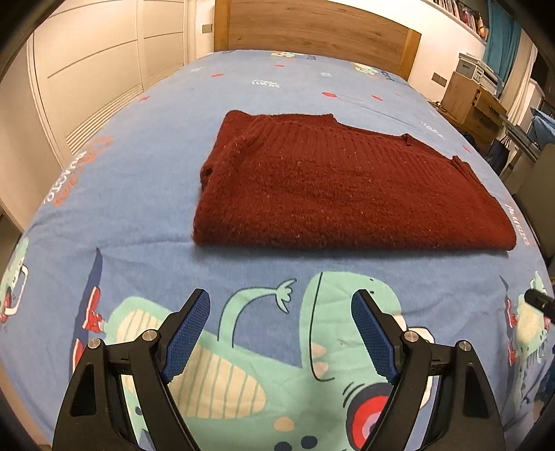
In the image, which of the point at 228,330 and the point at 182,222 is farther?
the point at 182,222

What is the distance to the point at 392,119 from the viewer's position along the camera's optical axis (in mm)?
485

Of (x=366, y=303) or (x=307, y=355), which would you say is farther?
(x=307, y=355)

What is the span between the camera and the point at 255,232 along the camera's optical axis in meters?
0.181

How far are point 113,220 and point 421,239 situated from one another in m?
0.344

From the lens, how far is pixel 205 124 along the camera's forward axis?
0.346m

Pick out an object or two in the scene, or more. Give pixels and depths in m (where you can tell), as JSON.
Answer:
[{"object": "blue dinosaur-print bed sheet", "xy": [139, 215], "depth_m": 0.201}, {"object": "dark red knitted sweater", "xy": [340, 187]}]

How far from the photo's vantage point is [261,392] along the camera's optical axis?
12.5cm

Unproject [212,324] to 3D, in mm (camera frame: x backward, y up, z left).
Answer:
(-152, -68, 51)

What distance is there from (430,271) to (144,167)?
1.308ft

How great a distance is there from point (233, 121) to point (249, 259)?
210mm

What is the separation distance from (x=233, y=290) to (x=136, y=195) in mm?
174

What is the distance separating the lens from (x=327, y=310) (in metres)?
0.170

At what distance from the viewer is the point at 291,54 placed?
39.65 inches

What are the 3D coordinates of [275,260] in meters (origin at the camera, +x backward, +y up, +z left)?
(-0.189, -0.021, 0.002)

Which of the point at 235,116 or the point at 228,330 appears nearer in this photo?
the point at 228,330

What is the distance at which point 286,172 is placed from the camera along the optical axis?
0.211 metres

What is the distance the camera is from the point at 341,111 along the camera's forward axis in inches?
17.44
